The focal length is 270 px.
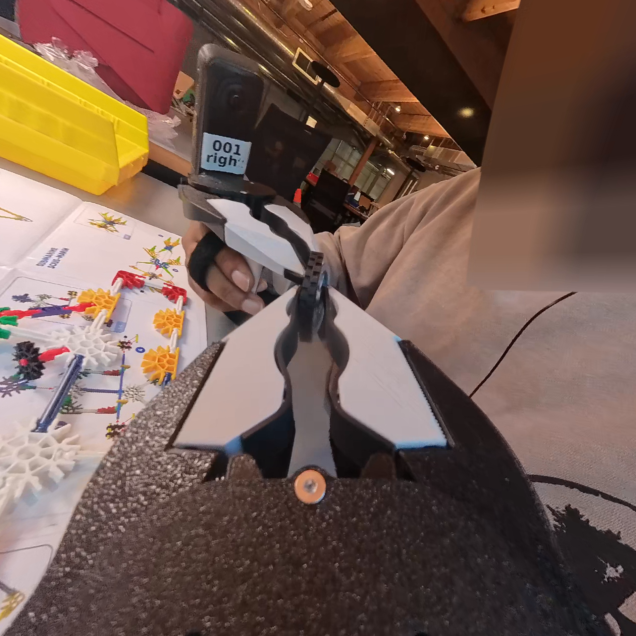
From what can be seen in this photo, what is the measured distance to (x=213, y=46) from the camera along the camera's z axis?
0.180 metres

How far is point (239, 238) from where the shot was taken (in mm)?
165

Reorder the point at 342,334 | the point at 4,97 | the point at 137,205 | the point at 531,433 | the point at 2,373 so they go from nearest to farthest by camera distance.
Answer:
the point at 342,334 → the point at 2,373 → the point at 531,433 → the point at 4,97 → the point at 137,205

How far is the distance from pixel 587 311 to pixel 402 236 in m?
0.214

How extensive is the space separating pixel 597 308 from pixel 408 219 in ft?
0.732

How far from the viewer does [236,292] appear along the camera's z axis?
19.7 centimetres

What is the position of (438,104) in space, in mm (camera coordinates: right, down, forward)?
(1655, -2921, 3657)

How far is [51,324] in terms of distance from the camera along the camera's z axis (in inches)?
7.55

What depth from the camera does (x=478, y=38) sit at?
3095mm

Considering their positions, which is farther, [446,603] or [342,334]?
[342,334]

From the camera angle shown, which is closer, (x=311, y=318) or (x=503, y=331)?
(x=311, y=318)

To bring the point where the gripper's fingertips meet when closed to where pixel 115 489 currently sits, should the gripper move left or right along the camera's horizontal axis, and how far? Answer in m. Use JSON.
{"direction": "left", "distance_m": 0.042}

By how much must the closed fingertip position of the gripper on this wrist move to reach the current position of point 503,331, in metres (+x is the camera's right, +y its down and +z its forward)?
(0.155, 0.026, 0.071)

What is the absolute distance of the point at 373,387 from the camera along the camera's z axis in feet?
0.259

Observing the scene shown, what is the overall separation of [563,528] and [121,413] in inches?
11.06

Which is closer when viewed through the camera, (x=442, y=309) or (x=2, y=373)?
(x=2, y=373)

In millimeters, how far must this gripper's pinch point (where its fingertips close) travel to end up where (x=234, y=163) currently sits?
167

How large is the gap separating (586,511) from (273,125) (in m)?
1.491

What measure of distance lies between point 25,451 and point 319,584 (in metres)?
0.164

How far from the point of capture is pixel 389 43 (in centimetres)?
318.2

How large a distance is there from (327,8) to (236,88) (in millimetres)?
5953

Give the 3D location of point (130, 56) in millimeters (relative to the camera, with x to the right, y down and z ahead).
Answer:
(-491, -684, 698)

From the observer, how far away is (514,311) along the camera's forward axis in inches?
8.80

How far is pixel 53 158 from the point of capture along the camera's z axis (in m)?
0.336

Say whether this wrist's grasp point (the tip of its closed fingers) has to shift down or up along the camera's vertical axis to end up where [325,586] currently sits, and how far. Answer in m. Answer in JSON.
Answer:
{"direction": "down", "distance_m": 0.055}

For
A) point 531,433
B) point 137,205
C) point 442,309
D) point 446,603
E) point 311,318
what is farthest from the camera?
point 137,205

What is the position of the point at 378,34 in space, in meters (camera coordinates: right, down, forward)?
(0.710, -3.323, 3.133)
